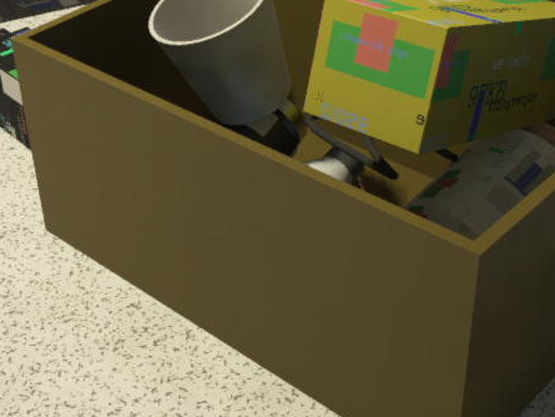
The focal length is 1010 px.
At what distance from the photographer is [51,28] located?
2.358ft

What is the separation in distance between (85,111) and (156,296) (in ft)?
0.476

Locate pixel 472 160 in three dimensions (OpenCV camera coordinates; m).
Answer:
(0.123, -0.031, 0.651)

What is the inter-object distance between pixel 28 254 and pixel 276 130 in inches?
8.48

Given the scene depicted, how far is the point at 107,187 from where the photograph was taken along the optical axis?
27.84 inches

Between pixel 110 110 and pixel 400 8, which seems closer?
pixel 400 8

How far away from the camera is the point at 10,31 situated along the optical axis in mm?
934

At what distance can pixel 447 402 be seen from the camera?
22.29 inches

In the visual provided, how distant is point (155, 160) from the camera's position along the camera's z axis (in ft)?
2.135

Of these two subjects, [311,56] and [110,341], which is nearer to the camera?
[110,341]

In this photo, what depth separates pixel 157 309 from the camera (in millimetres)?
725

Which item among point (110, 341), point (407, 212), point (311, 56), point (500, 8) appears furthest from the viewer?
point (311, 56)

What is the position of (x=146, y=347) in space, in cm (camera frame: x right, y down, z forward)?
(-9.0, 9.5, 69.4)

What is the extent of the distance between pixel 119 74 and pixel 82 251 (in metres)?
0.142

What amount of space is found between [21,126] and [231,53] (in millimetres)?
281

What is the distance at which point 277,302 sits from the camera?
631mm

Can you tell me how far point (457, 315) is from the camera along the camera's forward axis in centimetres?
52.8
